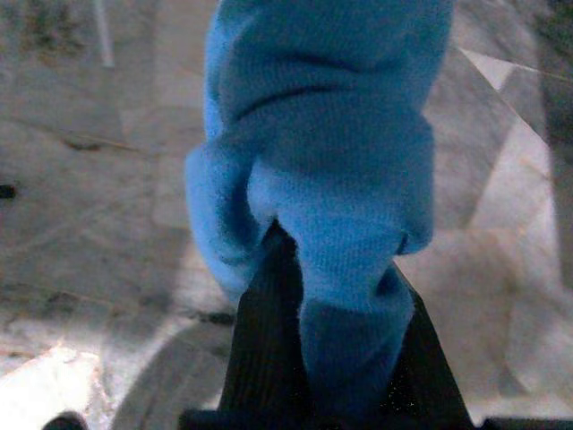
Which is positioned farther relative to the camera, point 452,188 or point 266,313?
point 452,188

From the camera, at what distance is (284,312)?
0.067 metres

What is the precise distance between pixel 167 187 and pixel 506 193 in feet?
2.371

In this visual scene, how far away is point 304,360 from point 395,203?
0.030 meters

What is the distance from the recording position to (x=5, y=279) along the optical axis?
0.649m

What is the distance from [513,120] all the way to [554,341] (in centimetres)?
49.0

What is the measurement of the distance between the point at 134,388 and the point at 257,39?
0.683 m

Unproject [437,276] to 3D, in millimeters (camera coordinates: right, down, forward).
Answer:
(300, 128, 722)

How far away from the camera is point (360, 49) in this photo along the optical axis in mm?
61

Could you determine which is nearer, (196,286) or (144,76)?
(196,286)

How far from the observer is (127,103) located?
802 mm

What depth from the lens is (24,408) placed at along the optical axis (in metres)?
0.591

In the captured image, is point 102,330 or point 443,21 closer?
point 443,21

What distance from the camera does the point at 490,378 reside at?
67.6 centimetres

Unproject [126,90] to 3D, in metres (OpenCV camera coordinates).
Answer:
(-0.362, -0.275, 0.815)

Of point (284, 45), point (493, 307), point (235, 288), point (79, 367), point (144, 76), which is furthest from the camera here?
point (144, 76)

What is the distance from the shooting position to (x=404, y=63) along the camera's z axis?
65 mm

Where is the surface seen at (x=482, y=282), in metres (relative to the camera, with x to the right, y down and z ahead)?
(0.392, 0.142, 0.727)

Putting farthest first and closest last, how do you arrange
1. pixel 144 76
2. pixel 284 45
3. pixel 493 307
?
pixel 144 76 → pixel 493 307 → pixel 284 45

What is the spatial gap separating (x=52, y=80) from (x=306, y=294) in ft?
3.204

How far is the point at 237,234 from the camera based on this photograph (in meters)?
0.077

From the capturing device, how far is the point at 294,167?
0.061 metres

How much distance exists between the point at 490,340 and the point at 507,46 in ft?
2.382
